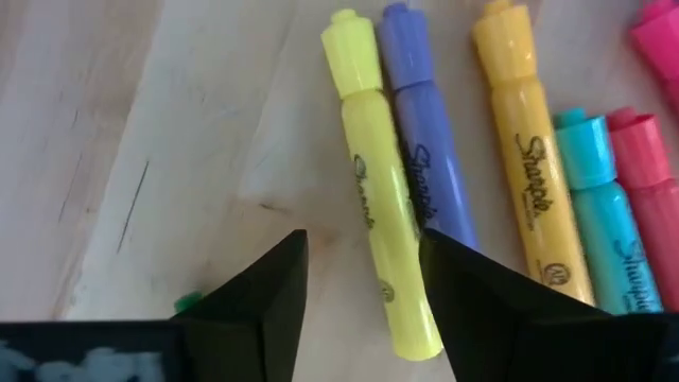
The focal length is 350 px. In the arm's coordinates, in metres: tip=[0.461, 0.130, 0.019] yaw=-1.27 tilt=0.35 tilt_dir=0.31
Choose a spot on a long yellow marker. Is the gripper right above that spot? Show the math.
Long yellow marker: at (350, 44)
Where the gripper would land: (368, 243)
Error right in the picture ~ -0.006 m
Error up in the picture ~ 0.067 m
Picture right, in the arm's axes = (cos(yaw), sin(yaw)) = (cos(-1.27), sin(-1.27)) = (0.296, -0.955)
Picture up, in the arm's axes = (-sin(yaw), cos(yaw)) = (0.955, 0.296)
Move = error right * picture right + error up * picture up = -0.006 * (0.296, -0.955) + 0.067 * (0.955, 0.296) = (0.062, 0.026) m
New position = tip + move = (0.461, 0.130) + (0.062, 0.026) = (0.523, 0.156) m
Length of the move = sqrt(0.062**2 + 0.026**2) = 0.067 m
Lined up (within 0.02 m)? 0.067 >= 0.02, so no
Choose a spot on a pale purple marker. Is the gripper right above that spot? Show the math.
Pale purple marker: at (435, 171)
Where the gripper would land: (368, 243)
Error right in the picture ~ 0.024 m
Error up in the picture ~ 0.025 m
Picture right, in the arm's axes = (cos(yaw), sin(yaw)) = (cos(-1.27), sin(-1.27)) = (0.296, -0.955)
Picture up, in the arm's axes = (-sin(yaw), cos(yaw)) = (0.955, 0.296)
Move = error right * picture right + error up * picture up = 0.024 * (0.296, -0.955) + 0.025 * (0.955, 0.296) = (0.031, -0.016) m
New position = tip + move = (0.461, 0.130) + (0.031, -0.016) = (0.492, 0.114) m
Length of the move = sqrt(0.031**2 + (-0.016)**2) = 0.035 m
Lined up (within 0.02 m)? 0.035 >= 0.02, so no
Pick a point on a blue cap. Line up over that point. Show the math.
Blue cap: at (584, 141)
Where the gripper would land: (368, 243)
Error right in the picture ~ 0.076 m
Error up in the picture ~ 0.036 m
Picture right, in the arm's axes = (cos(yaw), sin(yaw)) = (cos(-1.27), sin(-1.27)) = (0.296, -0.955)
Picture up, in the arm's axes = (-sin(yaw), cos(yaw)) = (0.955, 0.296)
Move = error right * picture right + error up * picture up = 0.076 * (0.296, -0.955) + 0.036 * (0.955, 0.296) = (0.057, -0.062) m
New position = tip + move = (0.461, 0.130) + (0.057, -0.062) = (0.518, 0.068) m
Length of the move = sqrt(0.057**2 + (-0.062)**2) = 0.084 m
Already lined up (within 0.02 m)? 0.084 >= 0.02, so no
